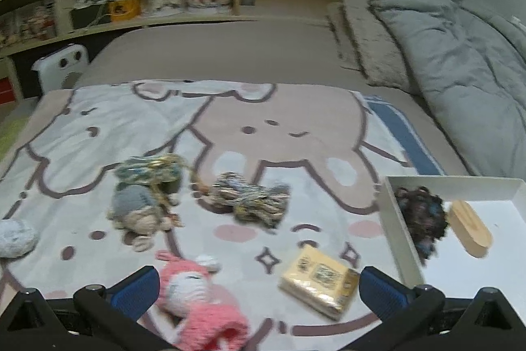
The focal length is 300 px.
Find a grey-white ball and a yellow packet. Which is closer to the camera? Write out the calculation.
Grey-white ball: pixel (10, 239), depth ≈ 25.9 cm
Yellow packet: pixel (318, 281), depth ≈ 29.4 cm
Depths: 25.9 < 29.4
Closer to the camera: grey-white ball
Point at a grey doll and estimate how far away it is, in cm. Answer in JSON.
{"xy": [138, 212], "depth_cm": 32.0}
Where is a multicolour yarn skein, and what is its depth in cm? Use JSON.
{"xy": [250, 200], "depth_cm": 35.7}
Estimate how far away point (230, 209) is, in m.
0.383
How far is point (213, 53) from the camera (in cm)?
75.9
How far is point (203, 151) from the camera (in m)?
0.453
